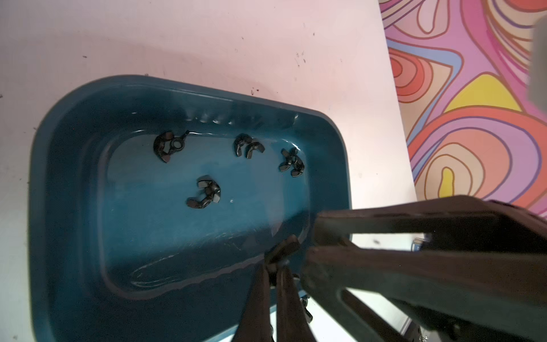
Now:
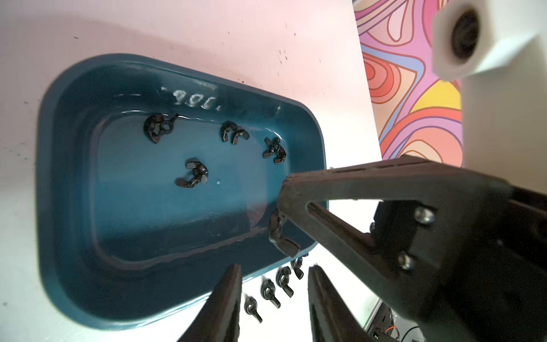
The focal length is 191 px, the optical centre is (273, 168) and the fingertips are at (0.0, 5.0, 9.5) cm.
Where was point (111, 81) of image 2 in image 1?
[118, 104]
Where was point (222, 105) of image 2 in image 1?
[235, 119]
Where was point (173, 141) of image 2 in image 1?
[184, 159]
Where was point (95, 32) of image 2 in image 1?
[103, 49]
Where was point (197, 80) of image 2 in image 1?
[209, 96]
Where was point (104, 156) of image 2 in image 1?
[113, 179]
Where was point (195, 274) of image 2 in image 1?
[208, 303]
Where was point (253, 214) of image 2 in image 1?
[267, 233]
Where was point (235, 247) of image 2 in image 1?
[250, 270]
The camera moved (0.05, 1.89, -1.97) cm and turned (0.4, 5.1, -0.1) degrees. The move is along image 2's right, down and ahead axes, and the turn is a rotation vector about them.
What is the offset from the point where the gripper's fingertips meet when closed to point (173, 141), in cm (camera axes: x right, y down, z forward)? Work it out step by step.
Match in image 1: (184, 159)
Lens distortion: small, but non-square pixels can throw off triangulation
Depth ≈ 19.6 cm
Right of the camera ≈ -10.3 cm
Down from the camera ≈ -2.5 cm
From the fingertips = (right, down, depth) - fingertips = (-10.3, -2.5, 19.6) - (0.0, 5.0, 9.5) = (-10.3, -7.5, 10.1) cm
Would the fingertips close on that exact spot? no
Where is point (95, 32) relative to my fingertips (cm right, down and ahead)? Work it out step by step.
Match in image 1: (103, 49)
Lens distortion: small
Without the rotation = (103, 49) rotated by (-0.4, -5.1, 0.1) degrees = (71, 40)
Shift in x = 71 - 95 = -24 px
Pixels from centre = 71 - 273 = -202 px
Depth = (focal length × move right - pixels from centre × move ahead) / shift = (191 × 0.05 - (-202) × (-1.97)) / (-24) = (9.55 - 397.94) / (-24) = -388.39 / (-24) = 16.2 cm
Right of the camera ≈ -15.2 cm
Down from the camera ≈ -10.8 cm
From the fingertips = (right, down, depth) - fingertips = (-15.2, -10.8, 16.2) - (0.0, 5.0, 9.5) = (-15.2, -15.8, 6.7) cm
Would the fingertips close on that exact spot? no
